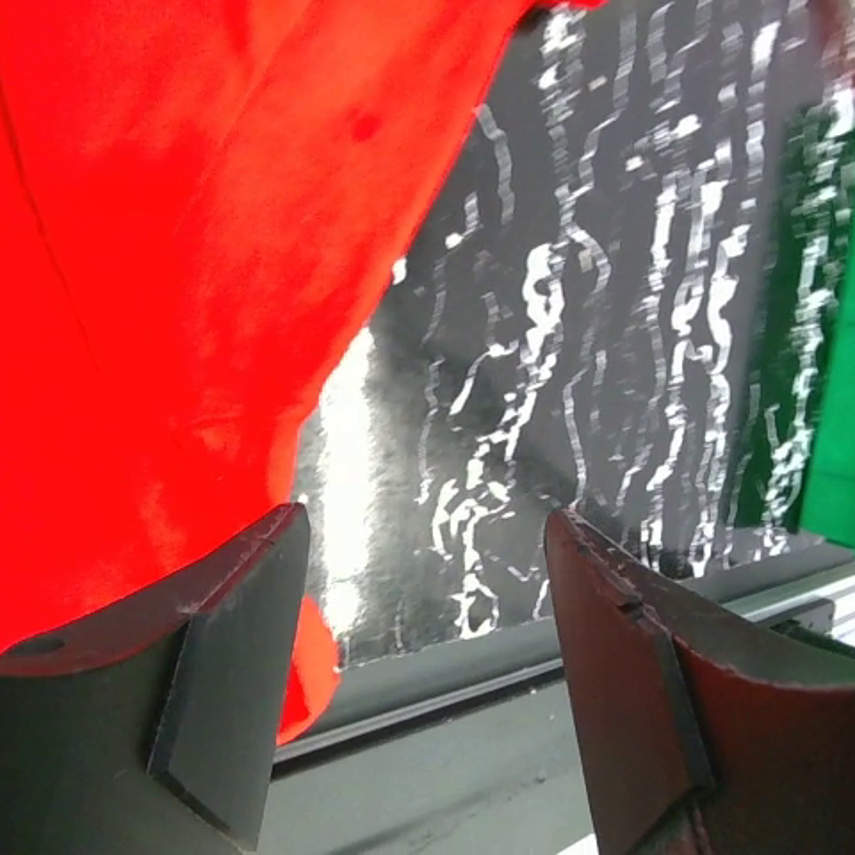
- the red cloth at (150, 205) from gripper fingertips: 15 centimetres
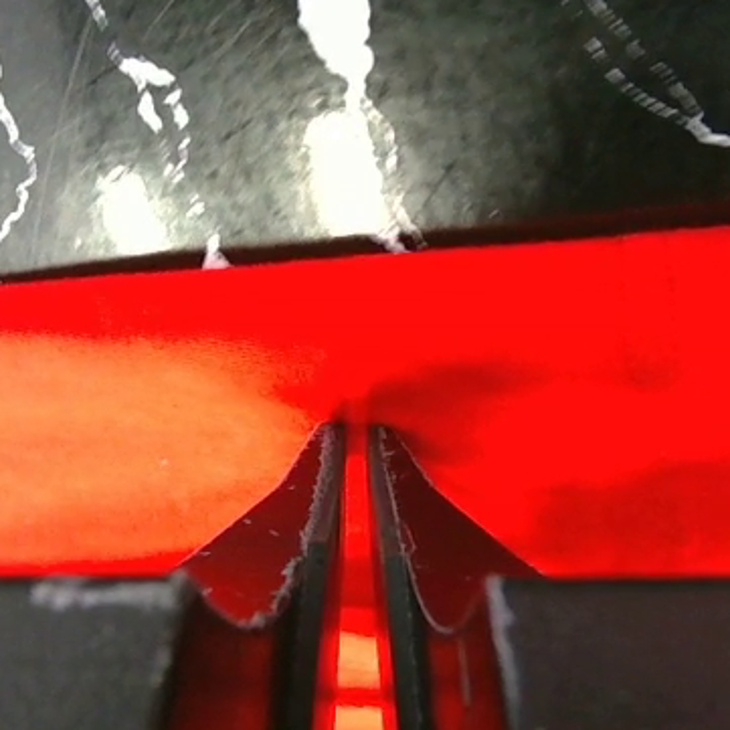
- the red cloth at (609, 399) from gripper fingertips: 5 centimetres
